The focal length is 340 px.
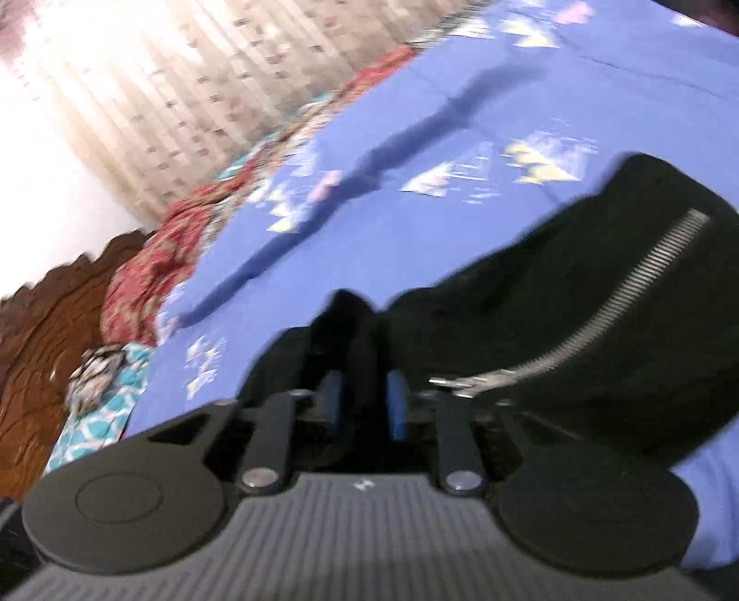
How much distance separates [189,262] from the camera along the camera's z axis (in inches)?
38.82

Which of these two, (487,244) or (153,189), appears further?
(153,189)

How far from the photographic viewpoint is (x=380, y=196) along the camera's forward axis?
0.508m

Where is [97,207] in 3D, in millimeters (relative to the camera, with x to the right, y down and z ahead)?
(-1312, -444, 1303)

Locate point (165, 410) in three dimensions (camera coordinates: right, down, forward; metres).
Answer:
(-0.373, 0.214, 0.554)

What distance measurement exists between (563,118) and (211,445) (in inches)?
16.70

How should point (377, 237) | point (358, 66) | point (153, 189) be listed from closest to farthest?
point (377, 237) → point (358, 66) → point (153, 189)

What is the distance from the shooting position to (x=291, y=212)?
2.100 ft

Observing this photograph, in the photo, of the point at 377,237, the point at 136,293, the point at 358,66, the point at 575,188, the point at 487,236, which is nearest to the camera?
the point at 575,188

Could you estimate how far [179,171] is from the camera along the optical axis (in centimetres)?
138.2

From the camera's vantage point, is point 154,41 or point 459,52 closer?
point 459,52

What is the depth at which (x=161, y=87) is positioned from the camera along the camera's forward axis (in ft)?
3.650

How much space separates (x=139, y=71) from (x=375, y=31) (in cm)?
103.3

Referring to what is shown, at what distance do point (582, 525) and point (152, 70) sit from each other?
5.664ft

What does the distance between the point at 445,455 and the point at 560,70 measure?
1.843 ft

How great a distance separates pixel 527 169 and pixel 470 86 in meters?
0.291

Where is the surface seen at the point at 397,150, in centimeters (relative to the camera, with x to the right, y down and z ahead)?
(5.9, -24.6, 54.4)

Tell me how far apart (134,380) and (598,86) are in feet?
3.790

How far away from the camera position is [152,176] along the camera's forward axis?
1.378 meters

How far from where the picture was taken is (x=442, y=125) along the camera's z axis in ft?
1.675

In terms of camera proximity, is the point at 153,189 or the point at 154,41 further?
the point at 153,189

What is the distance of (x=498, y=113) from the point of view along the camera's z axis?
0.424 metres

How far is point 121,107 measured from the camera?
44.85 inches
